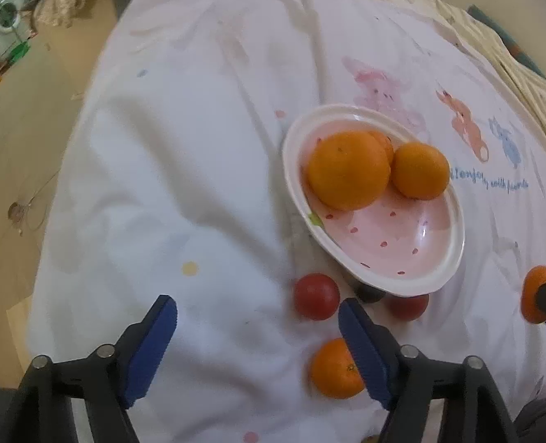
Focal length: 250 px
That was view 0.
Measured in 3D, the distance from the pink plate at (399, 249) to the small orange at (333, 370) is 12 cm.
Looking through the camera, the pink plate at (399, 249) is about 21 cm away.
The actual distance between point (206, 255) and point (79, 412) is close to 16 cm.
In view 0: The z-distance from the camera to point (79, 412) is 10 cm.
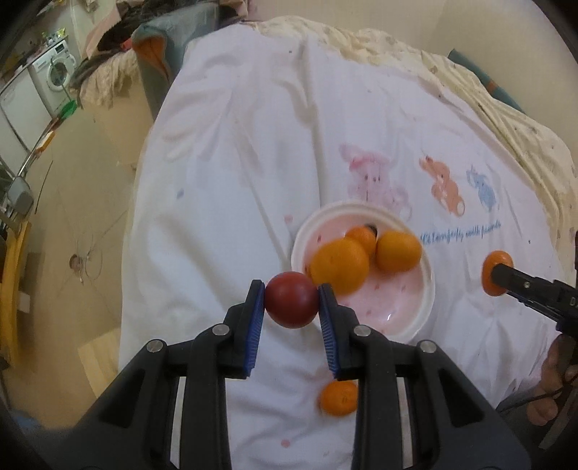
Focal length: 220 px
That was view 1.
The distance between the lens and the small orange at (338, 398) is 18 cm.
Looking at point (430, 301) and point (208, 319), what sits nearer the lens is point (208, 319).
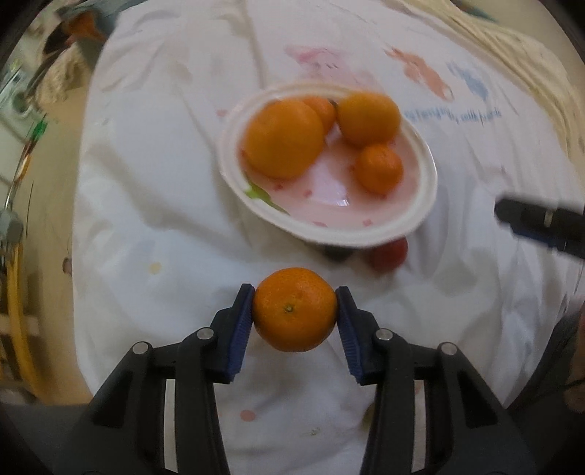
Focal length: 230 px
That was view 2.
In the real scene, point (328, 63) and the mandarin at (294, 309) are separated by 32 cm, point to point.
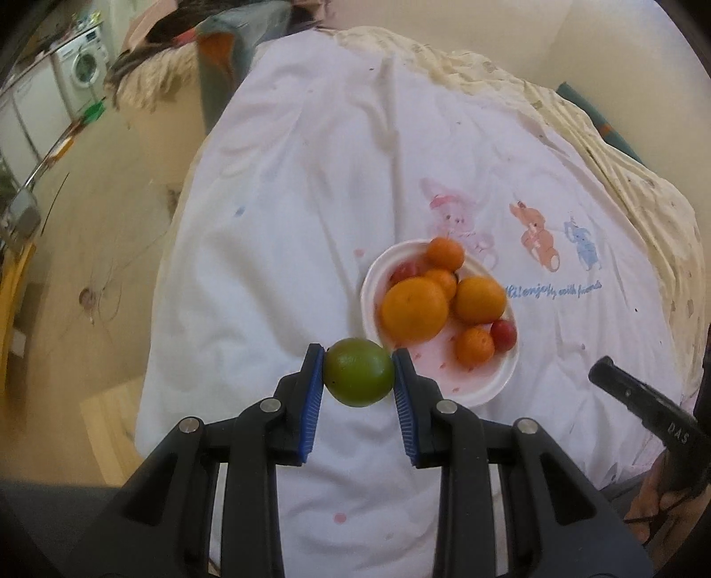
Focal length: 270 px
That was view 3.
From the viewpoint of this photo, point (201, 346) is 21 cm away.
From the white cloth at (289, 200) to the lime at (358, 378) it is 24 cm.
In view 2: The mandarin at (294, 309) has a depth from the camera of 10 cm.
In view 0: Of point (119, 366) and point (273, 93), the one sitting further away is point (273, 93).
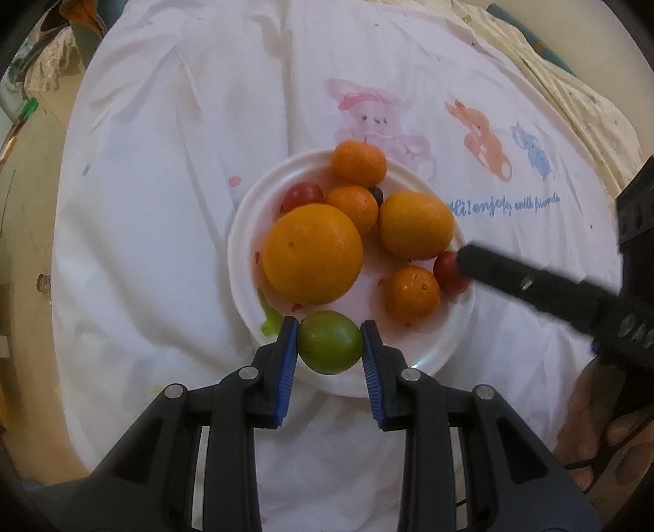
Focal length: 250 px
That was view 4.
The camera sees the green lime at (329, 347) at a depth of 11 cm.
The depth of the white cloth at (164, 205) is 15 cm.
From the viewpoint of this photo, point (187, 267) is 15 cm away.
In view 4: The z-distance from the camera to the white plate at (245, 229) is 17 cm.
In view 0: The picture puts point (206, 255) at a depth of 16 cm.
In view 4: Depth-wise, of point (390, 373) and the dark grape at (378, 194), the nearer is point (390, 373).
